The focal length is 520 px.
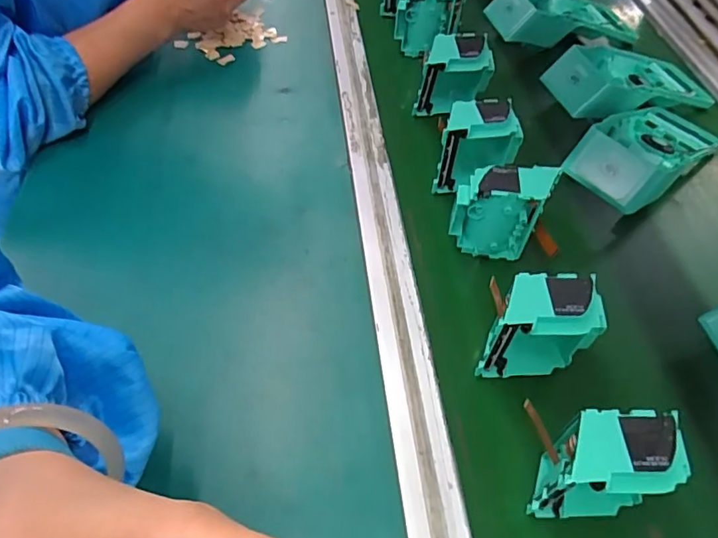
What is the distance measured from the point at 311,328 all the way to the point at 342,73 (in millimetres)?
328

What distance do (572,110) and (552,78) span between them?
44mm

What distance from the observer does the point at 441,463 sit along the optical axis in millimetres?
331

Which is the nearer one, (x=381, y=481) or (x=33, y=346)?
(x=33, y=346)

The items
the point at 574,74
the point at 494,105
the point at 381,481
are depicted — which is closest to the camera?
the point at 381,481

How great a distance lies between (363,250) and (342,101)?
8.08 inches

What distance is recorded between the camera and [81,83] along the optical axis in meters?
0.500

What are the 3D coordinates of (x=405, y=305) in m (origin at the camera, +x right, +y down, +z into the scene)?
(0.036, 0.029, 0.401)

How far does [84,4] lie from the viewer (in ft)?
1.762

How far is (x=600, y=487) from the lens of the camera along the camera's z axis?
0.858 feet

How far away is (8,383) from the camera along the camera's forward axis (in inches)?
8.55

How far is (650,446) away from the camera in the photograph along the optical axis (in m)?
0.272

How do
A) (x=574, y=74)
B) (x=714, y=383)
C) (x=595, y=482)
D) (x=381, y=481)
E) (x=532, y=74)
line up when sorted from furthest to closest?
(x=532, y=74) → (x=574, y=74) → (x=714, y=383) → (x=381, y=481) → (x=595, y=482)

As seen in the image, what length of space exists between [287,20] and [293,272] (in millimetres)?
402

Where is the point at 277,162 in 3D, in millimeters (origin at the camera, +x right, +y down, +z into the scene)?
(-80, -105, 513)

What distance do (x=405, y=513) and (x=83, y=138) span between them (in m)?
0.459

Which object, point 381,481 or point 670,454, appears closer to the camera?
point 670,454

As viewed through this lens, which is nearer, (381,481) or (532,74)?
(381,481)

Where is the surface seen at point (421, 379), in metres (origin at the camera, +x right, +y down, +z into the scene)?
(0.045, 0.079, 0.367)

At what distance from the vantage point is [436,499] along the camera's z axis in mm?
318

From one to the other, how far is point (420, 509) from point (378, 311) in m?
0.143

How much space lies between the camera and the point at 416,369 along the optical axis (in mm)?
369

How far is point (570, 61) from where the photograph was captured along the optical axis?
551mm
